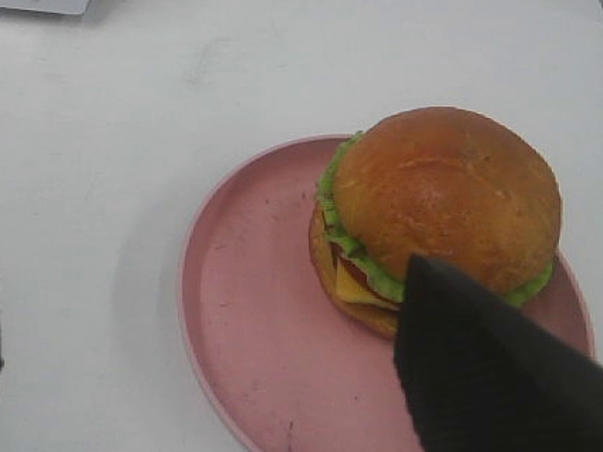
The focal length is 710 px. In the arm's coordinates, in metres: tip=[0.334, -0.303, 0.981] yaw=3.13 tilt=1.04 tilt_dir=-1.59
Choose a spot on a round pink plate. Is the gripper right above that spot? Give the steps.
Round pink plate: pixel (269, 311)
Where the gripper would land: below the picture
Error right in the picture ≈ 0.050 m
Error up in the picture ≈ 0.110 m
Picture right, in the arm's axes = (cos(yaw), sin(yaw)) = (cos(3.13), sin(3.13)) = (-1.000, 0.012)
Picture up, in the arm's axes = (-sin(yaw), cos(yaw)) = (-0.012, -1.000)
Move = error right * picture right + error up * picture up = 0.050 * (-1.000, 0.012) + 0.110 * (-0.012, -1.000) = (-0.051, -0.109) m
Target = tip + move = (0.334, -0.303) + (-0.051, -0.109) = (0.283, -0.412) m
Distance to move = sqrt((-0.051)^2 + (-0.109)^2) = 0.120 m
Lined up (within 0.02 m)? 0.120 >= 0.02, so no
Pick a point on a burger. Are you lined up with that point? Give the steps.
Burger: pixel (441, 205)
Where the gripper would land: below the picture
Error right in the picture ≈ 0.116 m
Error up in the picture ≈ 0.117 m
Picture right, in the arm's axes = (cos(yaw), sin(yaw)) = (cos(3.13), sin(3.13)) = (-1.000, 0.012)
Picture up, in the arm's axes = (-sin(yaw), cos(yaw)) = (-0.012, -1.000)
Move = error right * picture right + error up * picture up = 0.116 * (-1.000, 0.012) + 0.117 * (-0.012, -1.000) = (-0.117, -0.116) m
Target = tip + move = (0.334, -0.303) + (-0.117, -0.116) = (0.217, -0.419) m
Distance to move = sqrt((-0.117)^2 + (-0.116)^2) = 0.165 m
Lined up (within 0.02 m)? 0.165 >= 0.02, so no
